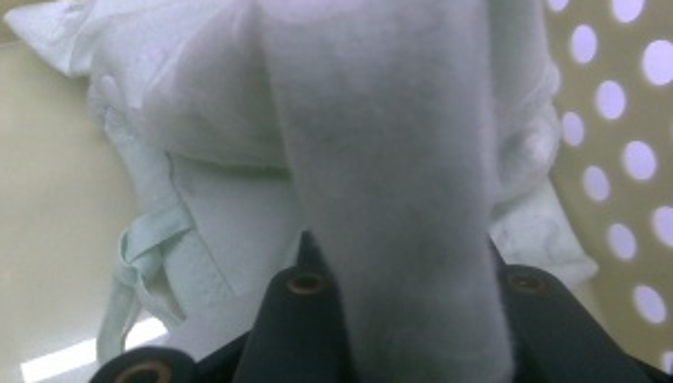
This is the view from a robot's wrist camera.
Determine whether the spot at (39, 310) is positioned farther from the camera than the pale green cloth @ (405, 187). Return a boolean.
True
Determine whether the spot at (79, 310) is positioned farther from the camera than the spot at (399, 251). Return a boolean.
True
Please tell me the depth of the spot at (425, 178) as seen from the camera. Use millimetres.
64
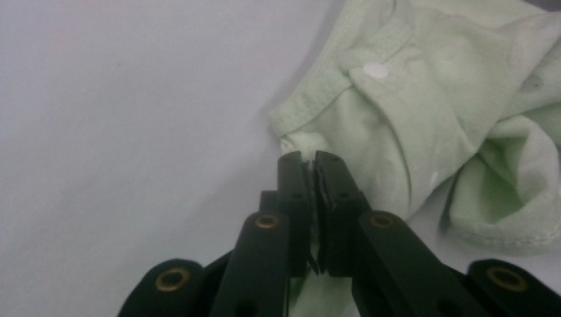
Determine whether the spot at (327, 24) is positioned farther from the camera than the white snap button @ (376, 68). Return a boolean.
True
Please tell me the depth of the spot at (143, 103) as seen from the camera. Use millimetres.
123
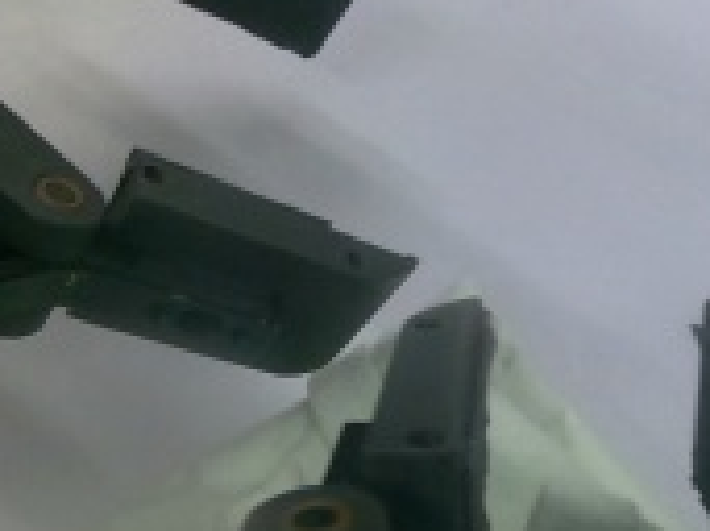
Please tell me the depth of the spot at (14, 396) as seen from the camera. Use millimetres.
187
